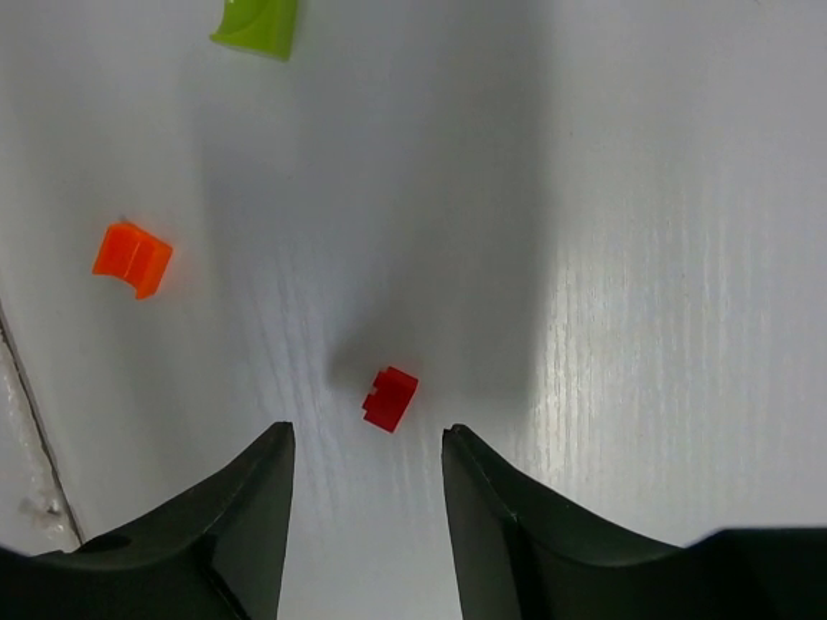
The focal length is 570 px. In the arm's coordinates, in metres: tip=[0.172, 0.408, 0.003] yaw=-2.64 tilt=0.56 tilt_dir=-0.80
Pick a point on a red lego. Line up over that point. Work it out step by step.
Red lego: pixel (391, 395)
Where the gripper would land: (376, 410)
Error right in the picture ≈ 0.005 m
Error up in the picture ≈ 0.004 m
Picture right, in the arm's axes = (cos(yaw), sin(yaw)) = (cos(-2.64), sin(-2.64)) = (-0.877, -0.481)
Picture up, in the arm's axes = (-sin(yaw), cos(yaw)) = (0.481, -0.877)
Move = error right * picture right + error up * picture up = 0.005 * (-0.877, -0.481) + 0.004 * (0.481, -0.877) = (-0.002, -0.006) m
New position = tip + move = (0.172, 0.408) + (-0.002, -0.006) = (0.170, 0.402) m
Distance to move = sqrt((-0.002)^2 + (-0.006)^2) = 0.006 m
Lined up before the move (within 0.02 m)? 0.006 < 0.02, so yes
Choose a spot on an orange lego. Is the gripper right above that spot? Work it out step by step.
Orange lego: pixel (132, 254)
Where the gripper would land: (376, 410)
Error right in the picture ≈ -0.068 m
Error up in the picture ≈ 0.044 m
Picture right, in the arm's axes = (cos(yaw), sin(yaw)) = (cos(-2.64), sin(-2.64)) = (-0.877, -0.481)
Picture up, in the arm's axes = (-sin(yaw), cos(yaw)) = (0.481, -0.877)
Move = error right * picture right + error up * picture up = -0.068 * (-0.877, -0.481) + 0.044 * (0.481, -0.877) = (0.081, -0.006) m
New position = tip + move = (0.172, 0.408) + (0.081, -0.006) = (0.253, 0.402) m
Distance to move = sqrt(0.081^2 + (-0.006)^2) = 0.081 m
Lined up (within 0.02 m)? 0.081 >= 0.02, so no
